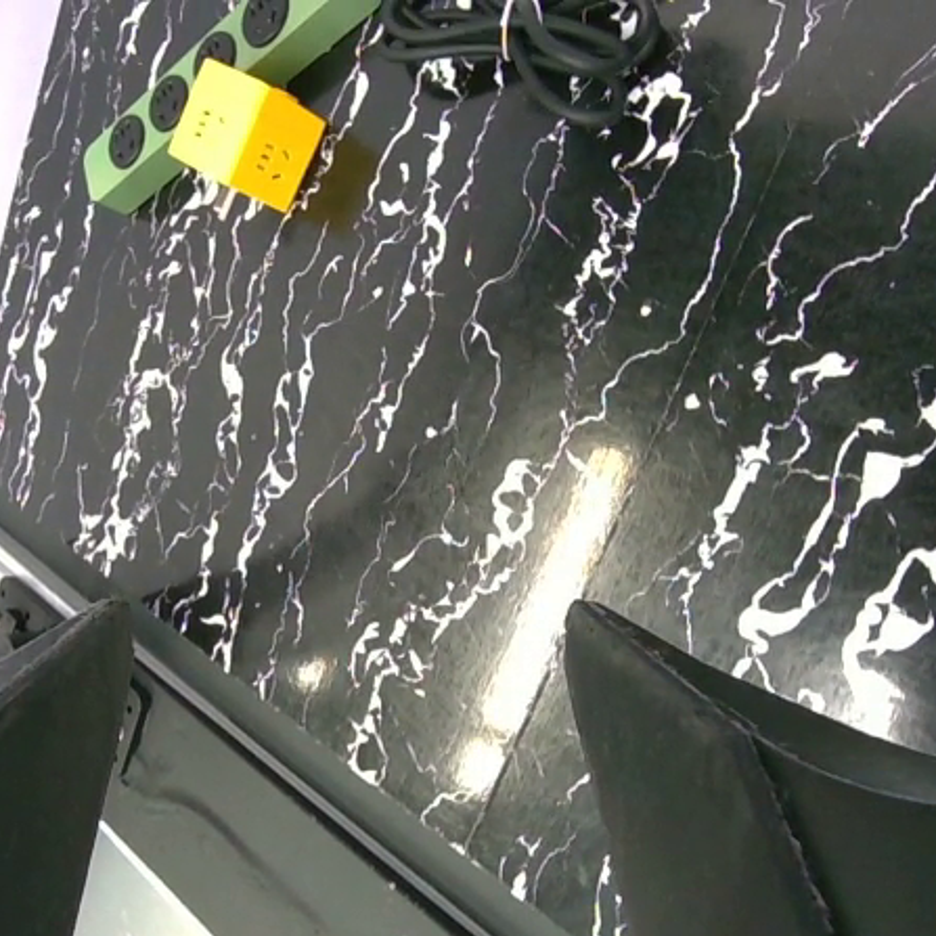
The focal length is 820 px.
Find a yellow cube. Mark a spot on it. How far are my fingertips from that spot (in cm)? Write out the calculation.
Where the fingertips would meet: pixel (345, 618), depth ≈ 14.9 cm
Yellow cube: pixel (256, 130), depth ≈ 46.1 cm
Ahead = object depth - fingertip depth = 46.1 - 14.9 = 31.2 cm
Right of the fingertips ≈ -5.4 cm
Down from the fingertips ≈ -23.4 cm
Total distance = √(ahead² + right² + down²) = √(31.2² + (-5.4)² + (-23.4)²) = 39.4 cm
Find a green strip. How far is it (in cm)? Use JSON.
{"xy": [287, 51], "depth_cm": 48.9}
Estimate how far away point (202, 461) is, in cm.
55.3
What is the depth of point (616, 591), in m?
0.386
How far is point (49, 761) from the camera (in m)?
0.109
